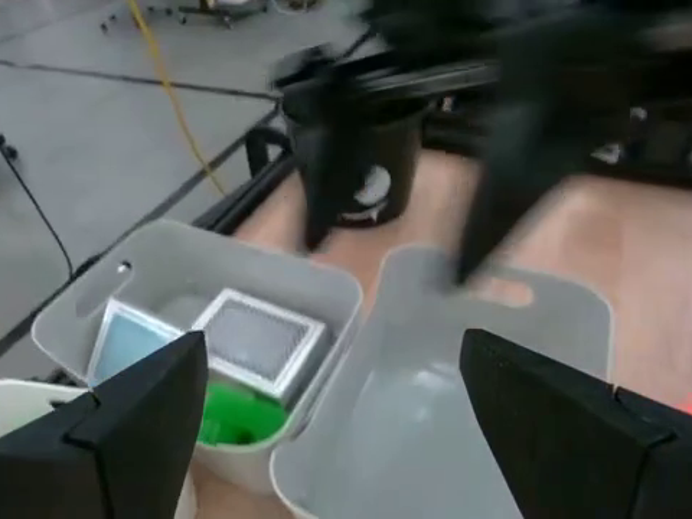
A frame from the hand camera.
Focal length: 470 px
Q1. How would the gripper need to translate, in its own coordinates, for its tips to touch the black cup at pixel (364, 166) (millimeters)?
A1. 26 mm right, 23 mm up and 131 mm forward, gripper frame.

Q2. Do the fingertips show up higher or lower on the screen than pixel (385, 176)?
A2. The fingertips are lower in the picture.

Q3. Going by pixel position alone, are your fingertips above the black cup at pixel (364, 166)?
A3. No.

